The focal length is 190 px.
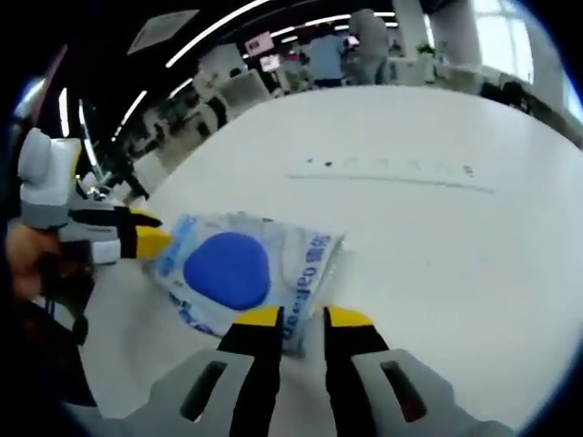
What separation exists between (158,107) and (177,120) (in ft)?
2.178

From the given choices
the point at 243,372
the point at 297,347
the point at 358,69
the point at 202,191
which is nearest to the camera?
the point at 243,372

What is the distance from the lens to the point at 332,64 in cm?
161.4

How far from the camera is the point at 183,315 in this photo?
152 mm

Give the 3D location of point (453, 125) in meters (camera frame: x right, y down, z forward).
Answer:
(0.306, -0.194, 0.258)

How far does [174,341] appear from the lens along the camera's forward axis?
0.142 meters

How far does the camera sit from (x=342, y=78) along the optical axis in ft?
5.625

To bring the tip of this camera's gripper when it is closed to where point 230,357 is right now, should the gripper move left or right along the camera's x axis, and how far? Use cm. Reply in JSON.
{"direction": "left", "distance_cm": 3.8}

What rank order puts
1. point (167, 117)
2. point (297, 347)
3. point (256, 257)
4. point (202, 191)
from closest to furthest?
1. point (297, 347)
2. point (256, 257)
3. point (202, 191)
4. point (167, 117)

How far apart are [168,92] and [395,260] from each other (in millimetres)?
5341

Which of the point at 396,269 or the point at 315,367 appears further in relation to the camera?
the point at 396,269

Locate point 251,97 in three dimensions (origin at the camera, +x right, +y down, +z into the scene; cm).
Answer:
(-44.4, -114.8, 148.1)

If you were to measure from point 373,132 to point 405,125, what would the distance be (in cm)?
7.4

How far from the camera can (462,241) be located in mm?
130

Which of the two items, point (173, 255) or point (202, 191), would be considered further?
point (202, 191)

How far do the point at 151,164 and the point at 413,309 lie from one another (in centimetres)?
203.3

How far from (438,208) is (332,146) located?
0.195 meters

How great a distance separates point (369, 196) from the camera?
20.0 cm

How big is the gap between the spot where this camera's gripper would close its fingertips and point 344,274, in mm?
37

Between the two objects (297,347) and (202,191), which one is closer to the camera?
(297,347)

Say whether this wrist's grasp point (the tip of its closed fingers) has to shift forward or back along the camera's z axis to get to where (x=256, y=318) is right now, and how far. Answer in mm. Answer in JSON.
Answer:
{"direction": "back", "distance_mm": 39}

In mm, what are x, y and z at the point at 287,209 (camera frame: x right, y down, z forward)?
(-14, -14, 222)

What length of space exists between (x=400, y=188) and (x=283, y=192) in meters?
0.143

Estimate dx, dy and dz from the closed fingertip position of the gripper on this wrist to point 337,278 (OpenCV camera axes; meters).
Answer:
(0.019, -0.010, 0.024)

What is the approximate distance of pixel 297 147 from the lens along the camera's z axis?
32.2 centimetres

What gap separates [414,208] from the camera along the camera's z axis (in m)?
0.172

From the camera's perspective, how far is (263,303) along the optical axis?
5.68 inches
